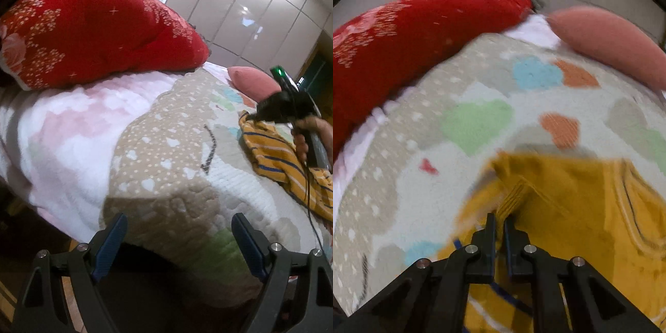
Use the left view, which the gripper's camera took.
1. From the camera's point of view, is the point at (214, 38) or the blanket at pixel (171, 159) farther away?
The point at (214, 38).
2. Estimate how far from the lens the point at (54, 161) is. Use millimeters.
150 mm.
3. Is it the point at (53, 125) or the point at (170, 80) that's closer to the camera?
The point at (53, 125).
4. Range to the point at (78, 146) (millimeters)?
157 mm.
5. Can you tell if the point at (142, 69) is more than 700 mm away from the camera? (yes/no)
No.
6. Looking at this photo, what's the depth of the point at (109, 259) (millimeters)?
76 mm.
